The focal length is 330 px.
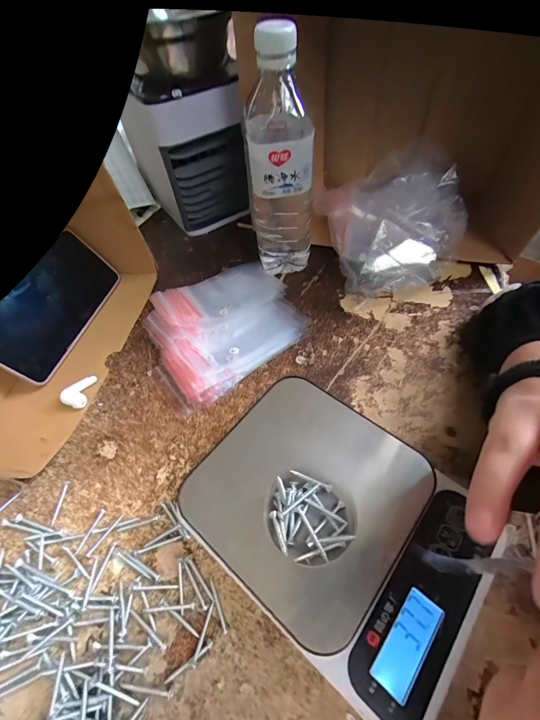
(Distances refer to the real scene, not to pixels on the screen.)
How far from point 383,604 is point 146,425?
228 millimetres

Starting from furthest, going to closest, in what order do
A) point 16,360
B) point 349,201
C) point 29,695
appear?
point 349,201, point 16,360, point 29,695

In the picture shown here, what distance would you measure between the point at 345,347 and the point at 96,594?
11.33 inches

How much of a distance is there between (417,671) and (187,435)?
21.9cm

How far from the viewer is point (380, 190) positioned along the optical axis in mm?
406

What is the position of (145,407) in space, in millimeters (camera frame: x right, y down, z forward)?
(-119, 45, 313)

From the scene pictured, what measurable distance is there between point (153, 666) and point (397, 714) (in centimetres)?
14.5

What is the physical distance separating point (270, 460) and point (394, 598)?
11.4cm

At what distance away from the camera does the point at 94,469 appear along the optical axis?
282 millimetres

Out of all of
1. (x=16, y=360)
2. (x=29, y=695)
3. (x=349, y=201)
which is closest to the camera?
(x=29, y=695)

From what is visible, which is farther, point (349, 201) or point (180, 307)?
point (349, 201)

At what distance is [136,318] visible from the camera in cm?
38.1

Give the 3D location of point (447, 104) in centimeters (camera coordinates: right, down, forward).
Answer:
(16.7, -24.1, 30.9)

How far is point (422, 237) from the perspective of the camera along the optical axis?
1.242ft

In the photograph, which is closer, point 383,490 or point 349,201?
point 383,490

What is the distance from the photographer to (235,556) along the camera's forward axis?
0.21 m

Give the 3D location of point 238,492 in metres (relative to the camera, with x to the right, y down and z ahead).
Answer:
(-0.022, 0.095, 0.235)

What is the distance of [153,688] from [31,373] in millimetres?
274

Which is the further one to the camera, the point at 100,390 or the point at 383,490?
the point at 100,390

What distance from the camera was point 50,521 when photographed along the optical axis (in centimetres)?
26.0

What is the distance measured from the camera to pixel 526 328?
25.4 cm

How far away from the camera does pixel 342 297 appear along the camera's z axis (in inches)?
14.92

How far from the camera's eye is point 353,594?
7.95 inches
